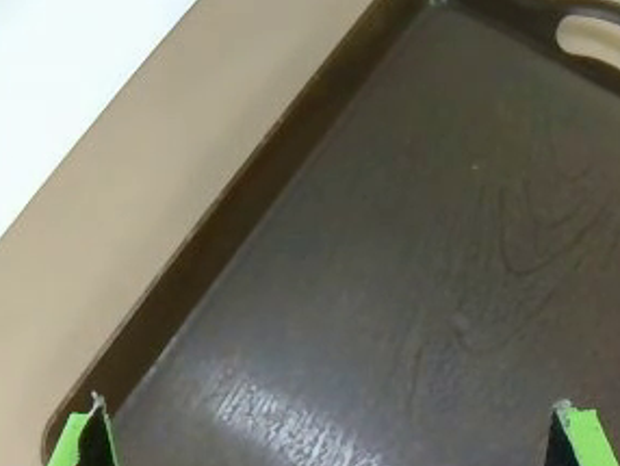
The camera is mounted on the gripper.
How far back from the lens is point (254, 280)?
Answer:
Roughly 16.9 inches from the viewpoint.
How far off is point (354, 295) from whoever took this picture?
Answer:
Close to 16.5 inches.
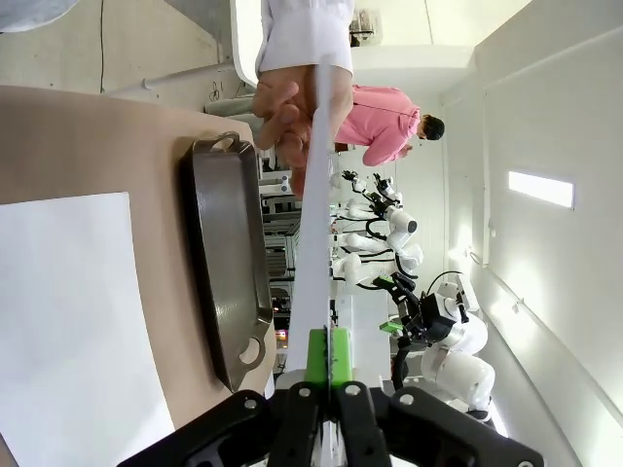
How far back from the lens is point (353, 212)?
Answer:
Roughly 166.0 inches from the viewpoint.
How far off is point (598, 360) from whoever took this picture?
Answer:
Close to 61.9 inches.
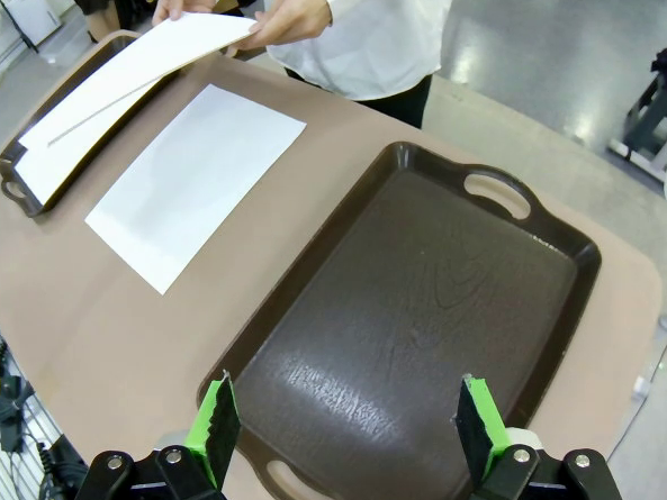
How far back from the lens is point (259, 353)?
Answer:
Roughly 16.2 inches from the viewpoint.
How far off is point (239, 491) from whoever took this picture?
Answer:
Close to 14.0 inches.
